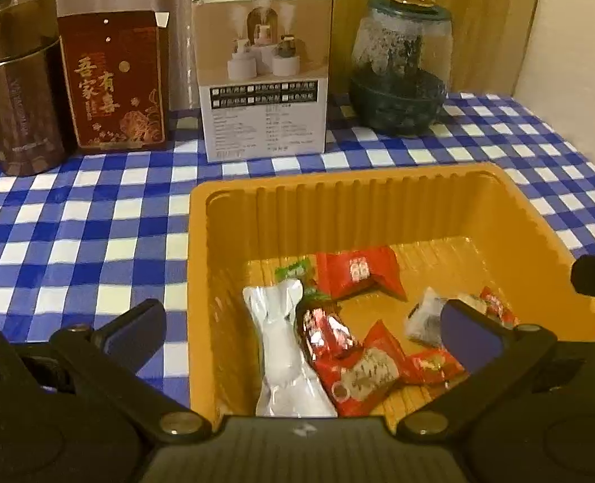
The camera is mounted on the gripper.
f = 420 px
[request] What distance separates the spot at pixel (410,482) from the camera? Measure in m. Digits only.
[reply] 0.050
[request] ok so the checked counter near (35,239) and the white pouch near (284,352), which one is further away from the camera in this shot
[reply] checked counter
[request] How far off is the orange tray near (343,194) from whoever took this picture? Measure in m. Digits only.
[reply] 0.332
